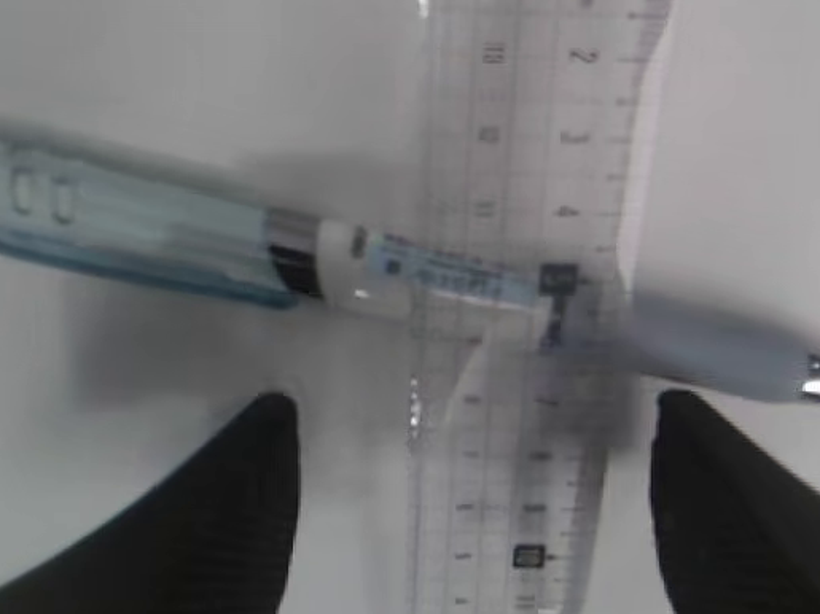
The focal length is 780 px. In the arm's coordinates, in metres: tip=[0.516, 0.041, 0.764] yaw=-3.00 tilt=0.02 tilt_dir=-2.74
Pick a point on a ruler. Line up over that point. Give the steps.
Ruler: pixel (542, 174)
Where the gripper would land: (478, 447)
Gap right in the picture ≈ 0.007 m
Gap up in the picture ≈ 0.043 m
Picture right, in the arm's axes = (cos(yaw), sin(yaw)) = (cos(-3.00), sin(-3.00)) = (-0.990, -0.141)
Picture up, in the arm's axes = (-sin(yaw), cos(yaw)) = (0.141, -0.990)
Move = gap right × picture right + gap up × picture up = 0.007 × (-0.990, -0.141) + 0.043 × (0.141, -0.990) = (-0.001, -0.044) m
New position = tip + move = (0.516, 0.041) + (-0.001, -0.044) = (0.515, -0.003) m
Length of the move = √((-0.001)² + (-0.044)²) = 0.044 m
Lined up before moving (within 0.02 m)? 0.044 ≥ 0.02, so no
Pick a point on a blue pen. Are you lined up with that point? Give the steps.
Blue pen: pixel (320, 253)
Where the gripper would land: (478, 447)
Gap right in the picture ≈ -0.022 m
Gap up in the picture ≈ 0.034 m
Picture right, in the arm's axes = (cos(yaw), sin(yaw)) = (cos(-3.00), sin(-3.00)) = (-0.990, -0.141)
Picture up, in the arm's axes = (-sin(yaw), cos(yaw)) = (0.141, -0.990)
Move = gap right × picture right + gap up × picture up = -0.022 × (-0.990, -0.141) + 0.034 × (0.141, -0.990) = (0.027, -0.031) m
New position = tip + move = (0.516, 0.041) + (0.027, -0.031) = (0.543, 0.010) m
Length of the move = √(0.027² + (-0.031)²) = 0.041 m
Lined up (within 0.02 m)? 0.041 ≥ 0.02, so no
